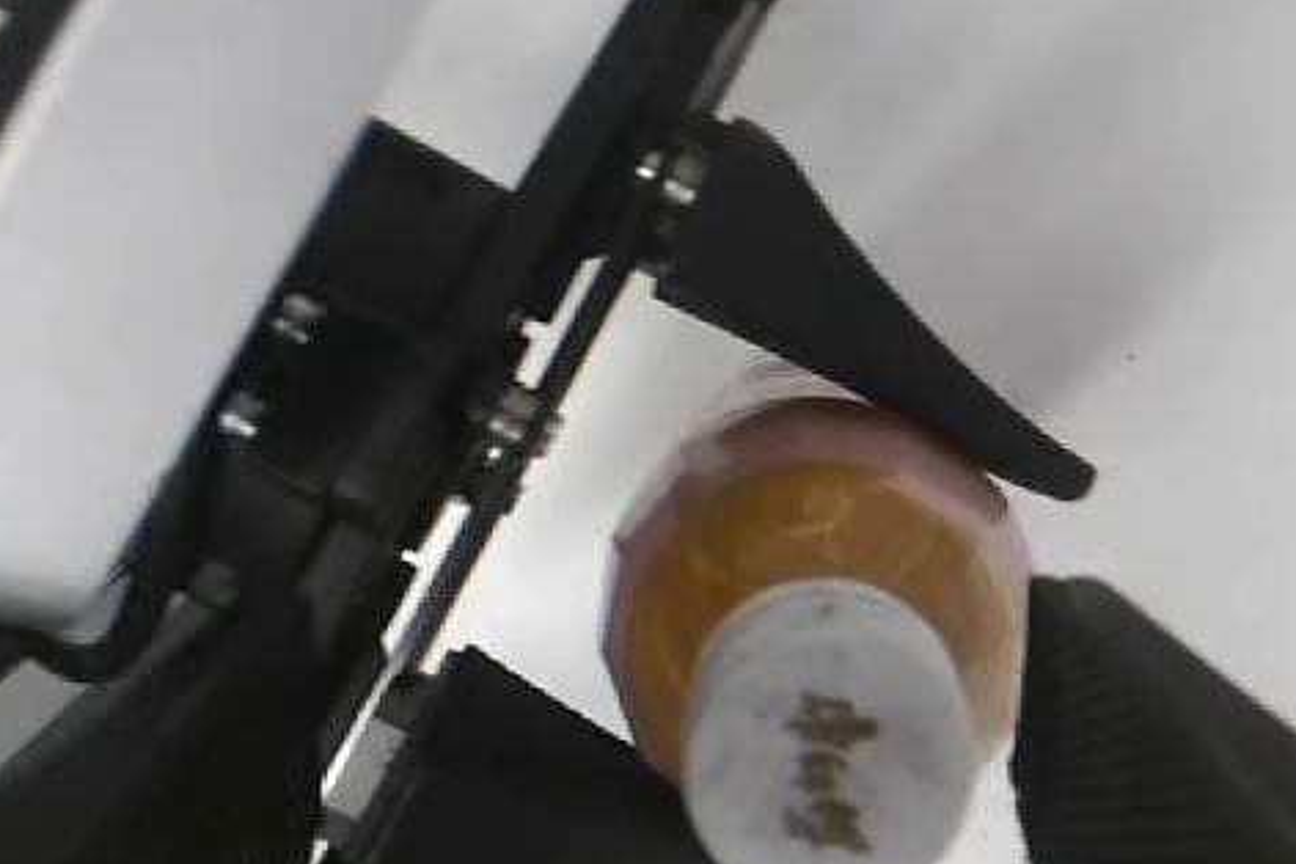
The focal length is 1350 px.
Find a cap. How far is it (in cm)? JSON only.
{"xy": [835, 744], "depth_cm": 13.4}
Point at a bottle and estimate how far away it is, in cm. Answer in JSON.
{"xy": [818, 612], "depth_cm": 14.0}
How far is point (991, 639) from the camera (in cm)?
17.4
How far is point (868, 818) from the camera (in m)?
0.134
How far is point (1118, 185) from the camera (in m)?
0.337
